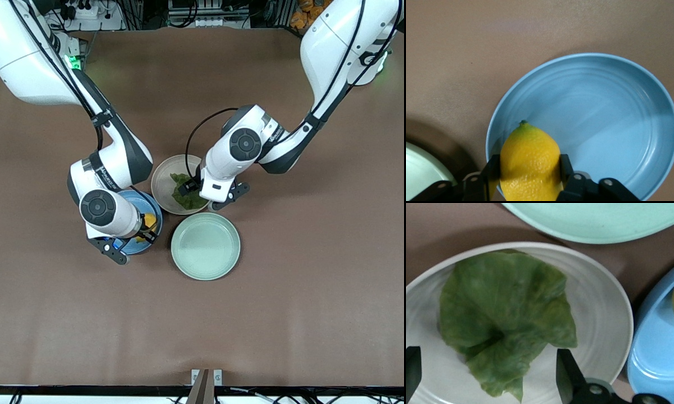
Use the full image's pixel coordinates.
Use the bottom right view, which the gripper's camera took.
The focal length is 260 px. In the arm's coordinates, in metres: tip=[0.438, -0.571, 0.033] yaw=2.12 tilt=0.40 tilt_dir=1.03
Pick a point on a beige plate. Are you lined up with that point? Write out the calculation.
Beige plate: at (596, 304)
Going straight down, the gripper lands at: (484, 340)
Offset right in the image ≈ 0.090 m
Offset up in the image ≈ 0.012 m
Image right, in the arm's axes = (cos(yaw), sin(yaw)) = (cos(2.12), sin(2.12)) = (-0.522, 0.853)
Image up, in the arm's axes = (-sin(yaw), cos(yaw)) = (-0.853, -0.522)
Move = offset right * image right + offset up * image up = 0.090 * (-0.522, 0.853) + 0.012 * (-0.853, -0.522) = (-0.057, 0.071) m
Target = tip + move = (0.438, -0.571) + (-0.057, 0.071) = (0.381, -0.500) m
Length of the move = sqrt((-0.057)^2 + 0.071^2) = 0.091 m
Lined up (within 0.02 m)? 0.091 >= 0.02, so no
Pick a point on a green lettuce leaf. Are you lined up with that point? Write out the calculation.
Green lettuce leaf: at (503, 316)
Going straight down, the gripper lands at: (484, 340)
Offset right in the image ≈ 0.011 m
Offset up in the image ≈ 0.026 m
Image right, in the arm's axes = (cos(yaw), sin(yaw)) = (cos(2.12), sin(2.12)) = (-0.522, 0.853)
Image up, in the arm's axes = (-sin(yaw), cos(yaw)) = (-0.853, -0.522)
Move = offset right * image right + offset up * image up = 0.011 * (-0.522, 0.853) + 0.026 * (-0.853, -0.522) = (-0.028, -0.004) m
Target = tip + move = (0.438, -0.571) + (-0.028, -0.004) = (0.410, -0.575) m
Length of the move = sqrt((-0.028)^2 + (-0.004)^2) = 0.028 m
Lined up (within 0.02 m)? 0.028 >= 0.02, so no
